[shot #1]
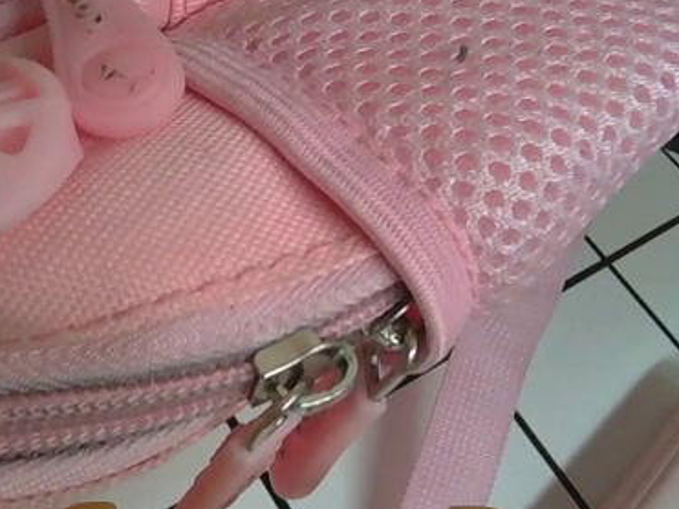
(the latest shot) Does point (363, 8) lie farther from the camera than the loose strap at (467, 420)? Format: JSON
{"result": false}
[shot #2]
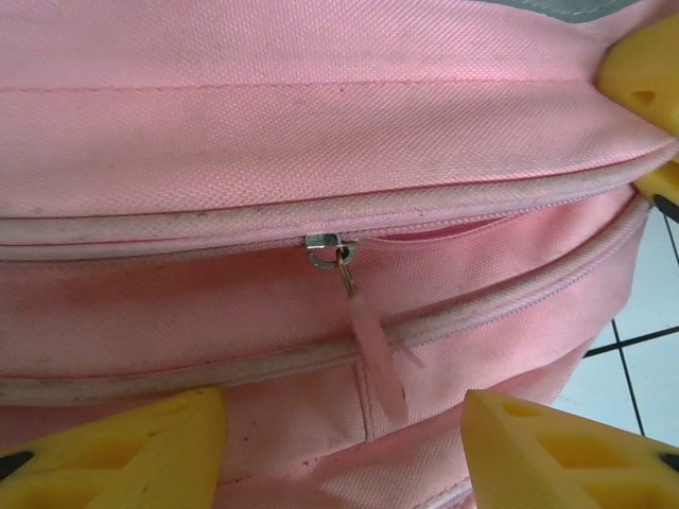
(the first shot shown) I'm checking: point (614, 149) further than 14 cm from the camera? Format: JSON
{"result": false}
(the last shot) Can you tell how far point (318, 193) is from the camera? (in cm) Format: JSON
{"result_cm": 8.3}
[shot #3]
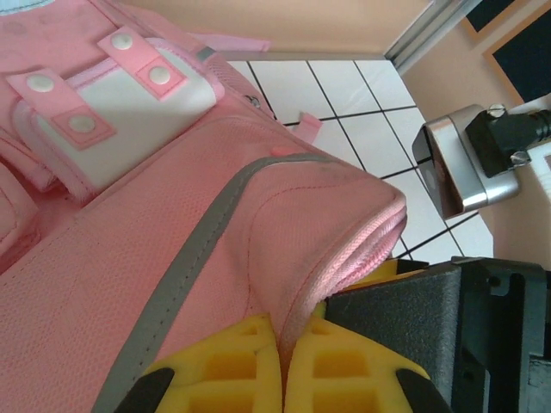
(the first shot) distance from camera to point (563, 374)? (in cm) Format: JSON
{"result_cm": 29.8}
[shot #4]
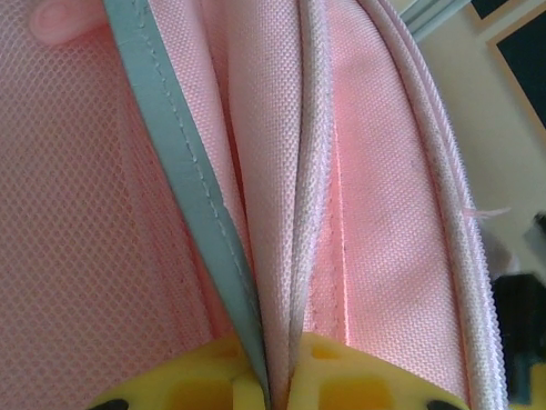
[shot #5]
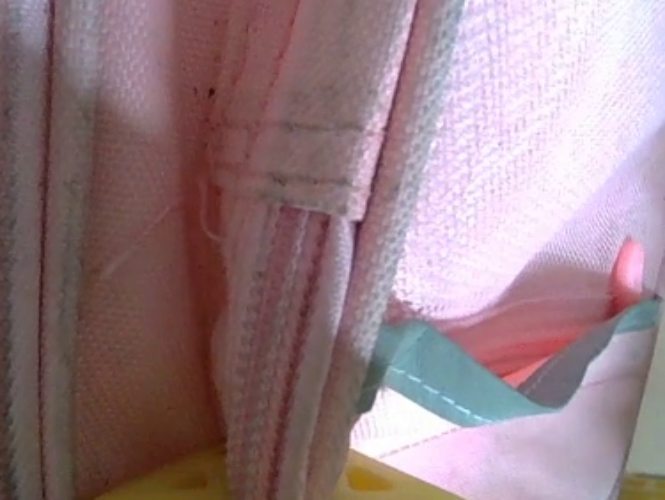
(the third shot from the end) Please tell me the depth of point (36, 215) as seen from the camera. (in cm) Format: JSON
{"result_cm": 17.2}
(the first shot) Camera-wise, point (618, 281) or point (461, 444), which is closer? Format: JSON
{"result": "point (461, 444)"}
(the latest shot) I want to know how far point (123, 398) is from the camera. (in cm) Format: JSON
{"result_cm": 8.0}
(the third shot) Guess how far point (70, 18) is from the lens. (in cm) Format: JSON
{"result_cm": 22.0}
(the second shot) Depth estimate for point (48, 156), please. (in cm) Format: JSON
{"result_cm": 7.8}
